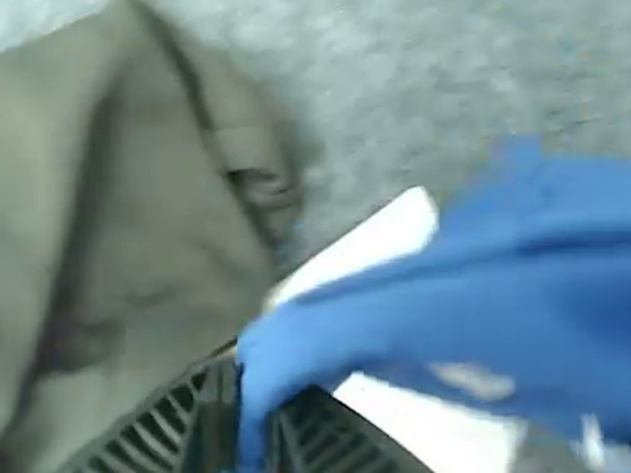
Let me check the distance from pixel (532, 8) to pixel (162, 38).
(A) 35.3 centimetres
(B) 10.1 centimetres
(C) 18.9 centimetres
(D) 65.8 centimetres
B

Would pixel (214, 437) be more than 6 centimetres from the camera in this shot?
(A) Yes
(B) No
A

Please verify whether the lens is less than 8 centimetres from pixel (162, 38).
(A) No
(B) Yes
A

